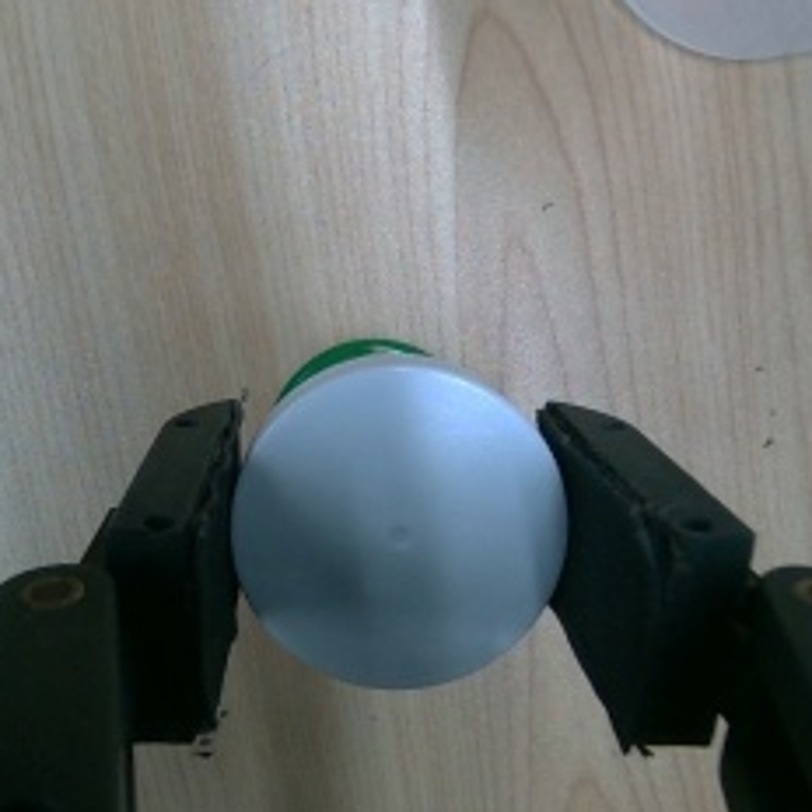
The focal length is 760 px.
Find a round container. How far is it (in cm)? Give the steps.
Location: (400, 509)
Edges: (249, 450), (547, 599)
Apparent size = √((547 − 249)² + (599 − 450)²) = 333 px
Physical size ≈ 3.8 cm
Depth = focal length × physical size / apparent size = 760 × 3.8 / 333 = 8.7 cm
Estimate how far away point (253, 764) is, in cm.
15.3
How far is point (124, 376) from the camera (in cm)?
14.1
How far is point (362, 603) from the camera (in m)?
0.09
